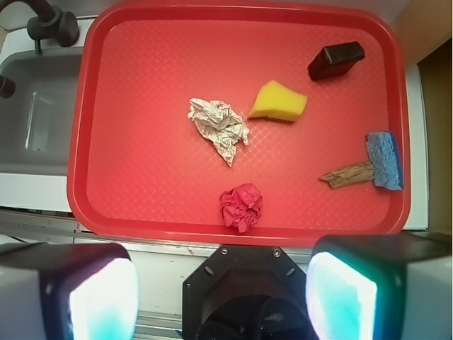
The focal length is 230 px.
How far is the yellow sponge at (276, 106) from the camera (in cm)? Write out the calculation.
Real size ≈ 5.4 cm
Opposite edges: (256, 97), (299, 117)
Apparent size = √((299 − 256)² + (117 − 97)²) = 47 px
Depth = focal length × real size ÷ apparent size = 230 × 5.4 ÷ 47 = 26.4 cm
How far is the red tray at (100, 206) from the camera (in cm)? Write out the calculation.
Real size ≈ 40.5 cm
Opposite edges: (75, 113), (407, 131)
Apparent size = √((407 − 75)² + (131 − 113)²) = 332 px
Depth = focal length × real size ÷ apparent size = 230 × 40.5 ÷ 332 = 28.1 cm
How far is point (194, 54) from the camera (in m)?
0.297
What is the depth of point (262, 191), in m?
0.276
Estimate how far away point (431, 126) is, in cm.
27.4
